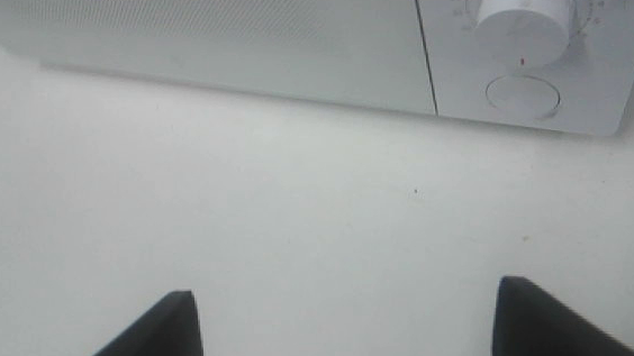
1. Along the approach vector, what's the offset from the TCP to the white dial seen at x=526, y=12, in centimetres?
approx. 12.1 centimetres
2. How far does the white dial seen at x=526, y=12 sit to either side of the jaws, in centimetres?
7.6 centimetres to the right
